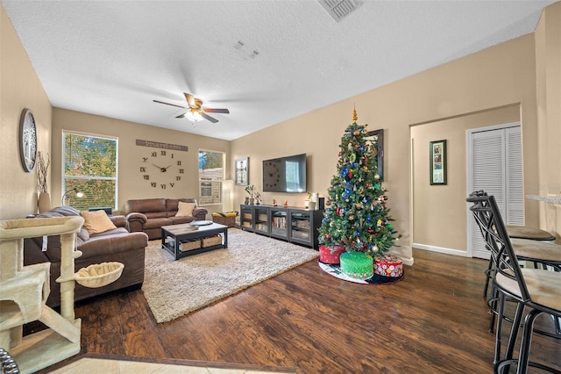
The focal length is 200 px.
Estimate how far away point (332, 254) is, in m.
3.000
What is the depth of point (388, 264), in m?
2.545
